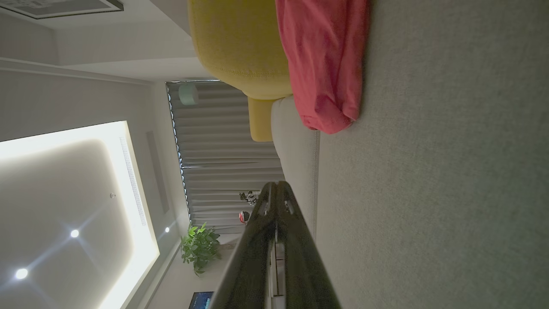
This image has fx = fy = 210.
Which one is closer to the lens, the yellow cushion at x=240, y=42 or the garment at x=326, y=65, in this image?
The garment.
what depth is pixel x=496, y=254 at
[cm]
About 10.7 centimeters.
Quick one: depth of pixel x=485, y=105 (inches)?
About 4.2 inches.
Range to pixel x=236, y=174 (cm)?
About 408.7 centimeters.
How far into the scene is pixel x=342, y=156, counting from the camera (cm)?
About 29.0 centimeters.
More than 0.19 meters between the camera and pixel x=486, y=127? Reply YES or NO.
NO.
